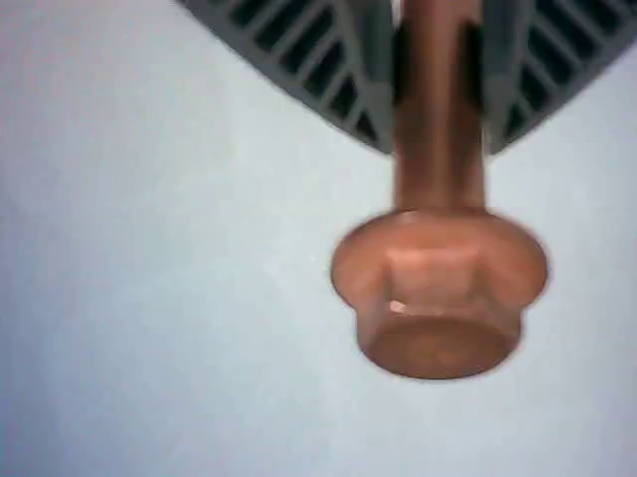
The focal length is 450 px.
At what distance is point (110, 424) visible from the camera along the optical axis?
0.830ft

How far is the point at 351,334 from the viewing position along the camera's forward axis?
231mm

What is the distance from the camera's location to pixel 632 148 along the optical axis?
0.653 ft

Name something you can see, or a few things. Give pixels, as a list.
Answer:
- copper bolt (438, 288)

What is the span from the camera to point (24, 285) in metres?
0.233

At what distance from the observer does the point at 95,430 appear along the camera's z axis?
0.835 ft
